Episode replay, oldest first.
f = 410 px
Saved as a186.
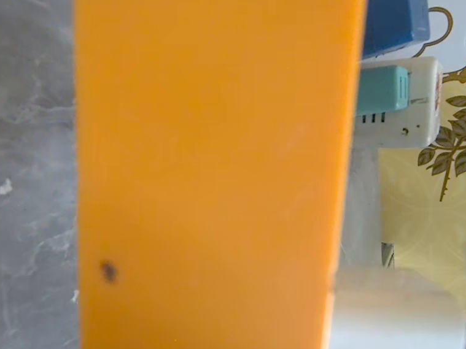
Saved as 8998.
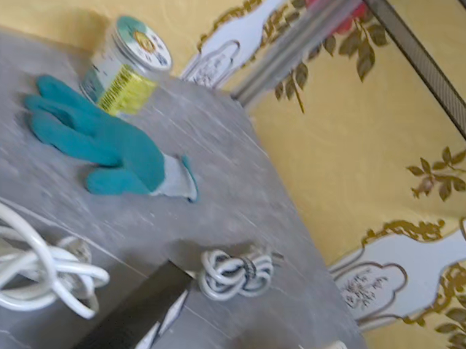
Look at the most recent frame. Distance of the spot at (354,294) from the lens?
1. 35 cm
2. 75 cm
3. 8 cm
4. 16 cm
2.
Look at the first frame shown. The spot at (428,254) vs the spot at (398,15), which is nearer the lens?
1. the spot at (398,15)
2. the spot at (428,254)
1.
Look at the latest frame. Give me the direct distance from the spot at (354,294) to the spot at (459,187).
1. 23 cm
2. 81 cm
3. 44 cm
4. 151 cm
1.
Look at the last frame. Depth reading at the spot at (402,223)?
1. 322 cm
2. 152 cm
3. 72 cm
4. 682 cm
3.
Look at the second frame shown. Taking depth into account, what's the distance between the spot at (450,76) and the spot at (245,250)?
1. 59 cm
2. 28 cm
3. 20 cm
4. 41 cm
4.
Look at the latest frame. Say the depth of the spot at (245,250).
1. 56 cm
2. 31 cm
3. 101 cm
1.
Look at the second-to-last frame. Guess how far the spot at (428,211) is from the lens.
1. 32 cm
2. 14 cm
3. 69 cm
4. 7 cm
3.
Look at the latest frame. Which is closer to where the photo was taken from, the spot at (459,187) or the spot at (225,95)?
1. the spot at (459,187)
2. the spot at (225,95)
1.
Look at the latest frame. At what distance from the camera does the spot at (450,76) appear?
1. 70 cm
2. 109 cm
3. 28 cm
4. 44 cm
1.
